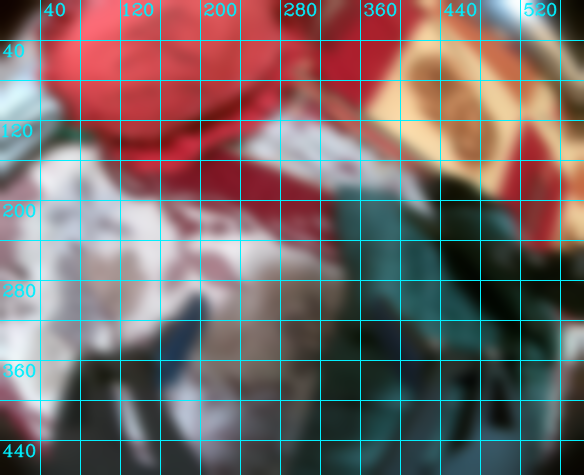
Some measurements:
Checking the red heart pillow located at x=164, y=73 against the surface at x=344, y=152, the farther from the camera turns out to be the surface at x=344, y=152.
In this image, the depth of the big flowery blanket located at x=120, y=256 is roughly 18.7 centimetres.
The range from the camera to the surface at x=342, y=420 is 10.0 centimetres.
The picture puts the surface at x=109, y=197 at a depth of 21.3 centimetres.
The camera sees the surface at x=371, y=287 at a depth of 16.1 centimetres.
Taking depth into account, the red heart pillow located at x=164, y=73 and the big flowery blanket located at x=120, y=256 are 22.0 centimetres apart.
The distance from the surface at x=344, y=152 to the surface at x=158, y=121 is 25.5 centimetres.
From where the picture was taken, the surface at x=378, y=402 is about 10.8 centimetres away.
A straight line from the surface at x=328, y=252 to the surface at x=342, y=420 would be 16.5 centimetres long.
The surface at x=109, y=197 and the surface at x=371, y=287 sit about 30.6 centimetres from each other.
